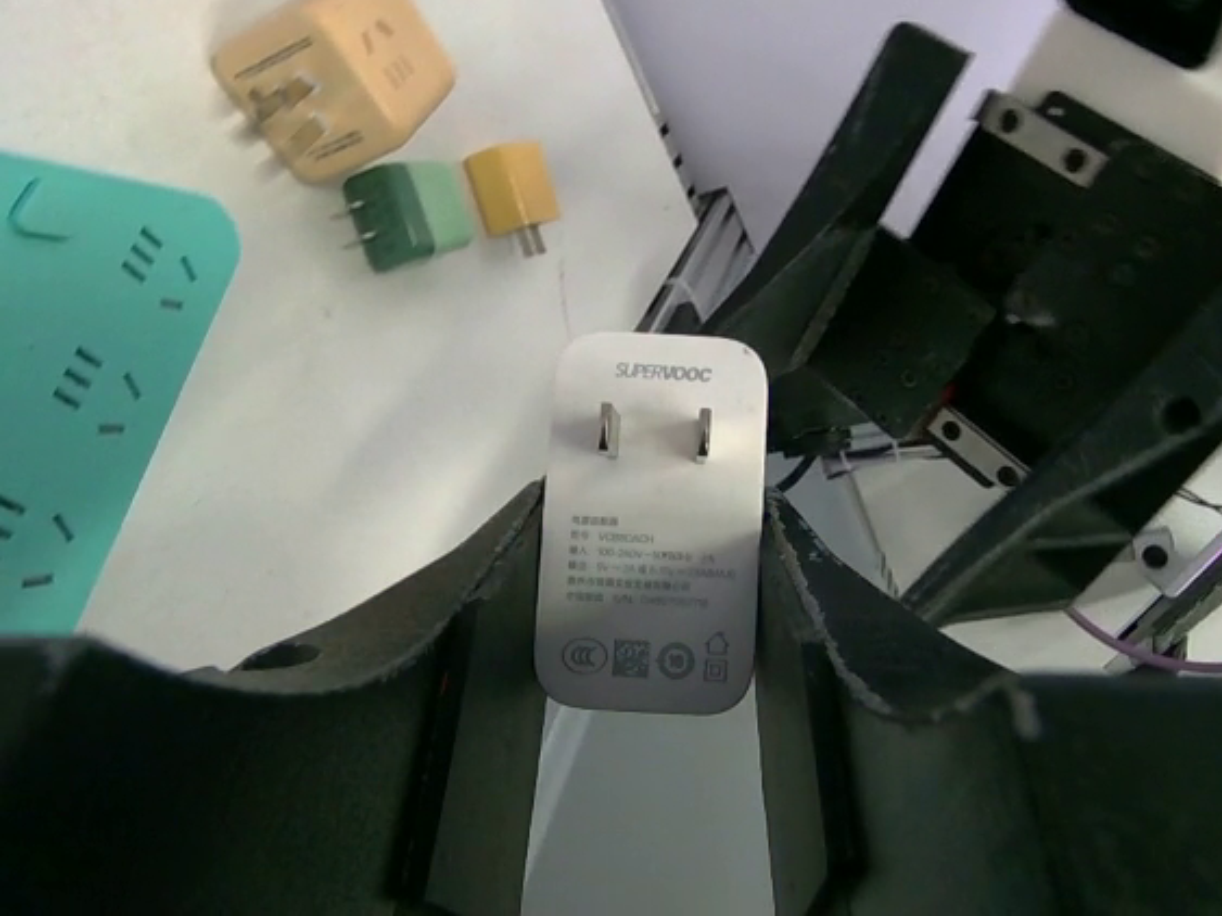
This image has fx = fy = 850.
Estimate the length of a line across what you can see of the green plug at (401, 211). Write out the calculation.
Physical span ≈ 5.3 cm
Edges: (355, 227), (464, 191)
Span in pixels = √((464 - 355)² + (227 - 191)²) = 115 px
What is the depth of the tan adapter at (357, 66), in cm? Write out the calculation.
Physical span ≈ 7.5 cm
Edges: (260, 127), (426, 24)
Span in pixels = √((426 - 260)² + (127 - 24)²) = 195 px
Depth = focal length · physical span / span in pixels = 850 · 7.5 / 195 = 32.7 cm
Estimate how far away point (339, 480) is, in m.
0.326
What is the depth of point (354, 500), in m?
0.330
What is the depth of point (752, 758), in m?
0.609
